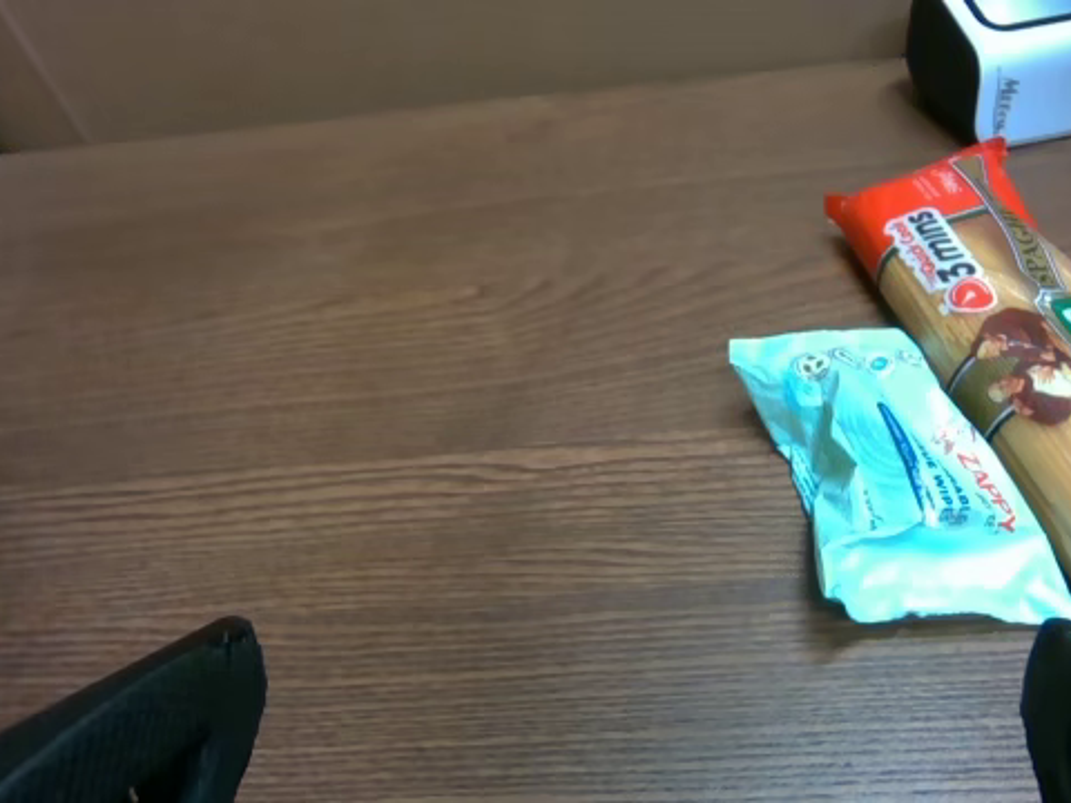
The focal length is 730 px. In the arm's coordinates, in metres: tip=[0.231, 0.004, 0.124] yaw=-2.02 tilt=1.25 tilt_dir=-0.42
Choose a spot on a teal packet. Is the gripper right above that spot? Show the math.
Teal packet: at (931, 543)
Going straight down, the gripper lands: below the image
Gap right in the image ≈ 0.090 m
Gap up in the image ≈ 0.092 m
Image right, in the arm's axes = (cos(yaw), sin(yaw)) = (cos(-2.02), sin(-2.02)) = (-0.434, -0.901)
Image up, in the arm's axes = (-sin(yaw), cos(yaw)) = (0.901, -0.434)
Move = gap right × image right + gap up × image up = 0.090 × (-0.434, -0.901) + 0.092 × (0.901, -0.434) = (0.044, -0.121) m
New position = tip + move = (0.231, 0.004) + (0.044, -0.121) = (0.275, -0.117) m
Distance to move = √(0.044² + (-0.121)²) = 0.129 m
Lined up (within 0.02 m)? 0.129 ≥ 0.02, so no
